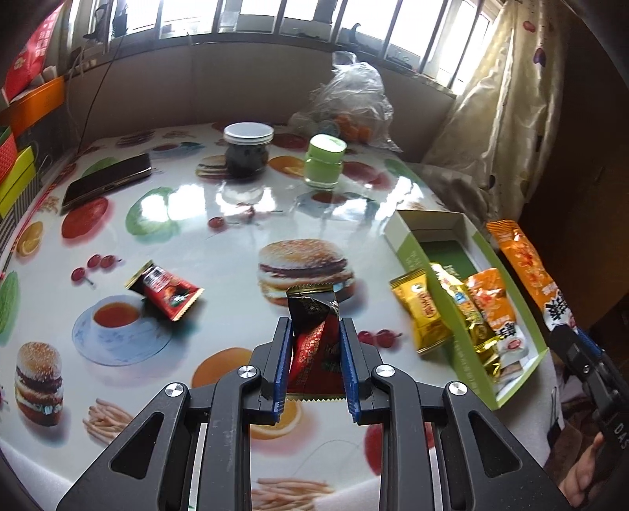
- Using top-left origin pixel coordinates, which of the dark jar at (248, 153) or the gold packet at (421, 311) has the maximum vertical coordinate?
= the gold packet
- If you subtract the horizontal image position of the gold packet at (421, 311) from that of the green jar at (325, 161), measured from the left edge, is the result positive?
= no
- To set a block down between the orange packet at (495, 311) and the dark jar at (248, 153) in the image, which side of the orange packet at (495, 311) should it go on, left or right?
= left
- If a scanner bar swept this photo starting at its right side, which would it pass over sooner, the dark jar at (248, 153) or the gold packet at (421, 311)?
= the gold packet
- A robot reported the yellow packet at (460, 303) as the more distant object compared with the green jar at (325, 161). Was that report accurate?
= no
